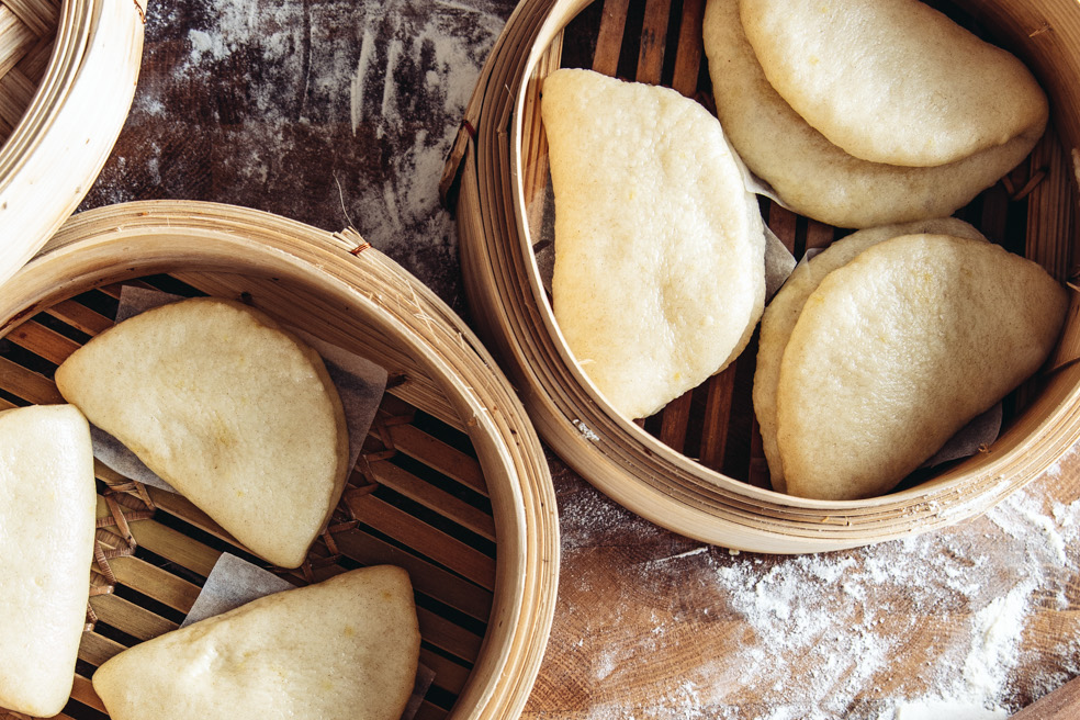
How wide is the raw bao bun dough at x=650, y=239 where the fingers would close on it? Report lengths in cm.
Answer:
6.1 centimetres, roughly.
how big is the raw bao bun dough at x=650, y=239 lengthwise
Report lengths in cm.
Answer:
I'd put the raw bao bun dough at x=650, y=239 at 9.3 centimetres.
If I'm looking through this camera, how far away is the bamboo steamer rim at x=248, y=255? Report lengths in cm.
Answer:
47.6 centimetres or so.
